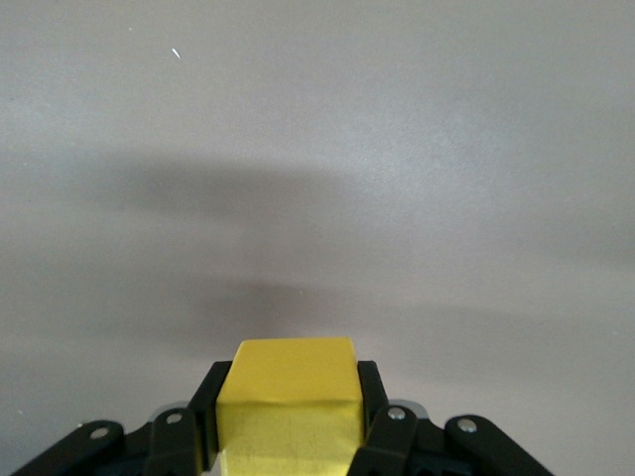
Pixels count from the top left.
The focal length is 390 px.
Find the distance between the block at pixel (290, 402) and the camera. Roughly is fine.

Depth: 13 centimetres.

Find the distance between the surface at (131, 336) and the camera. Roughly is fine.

Depth: 27 centimetres.

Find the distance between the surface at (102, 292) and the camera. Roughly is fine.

Depth: 27 centimetres.

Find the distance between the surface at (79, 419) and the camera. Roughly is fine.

Depth: 28 centimetres.

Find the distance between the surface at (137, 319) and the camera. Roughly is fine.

Depth: 27 centimetres.

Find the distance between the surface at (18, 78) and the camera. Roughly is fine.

Depth: 24 centimetres.

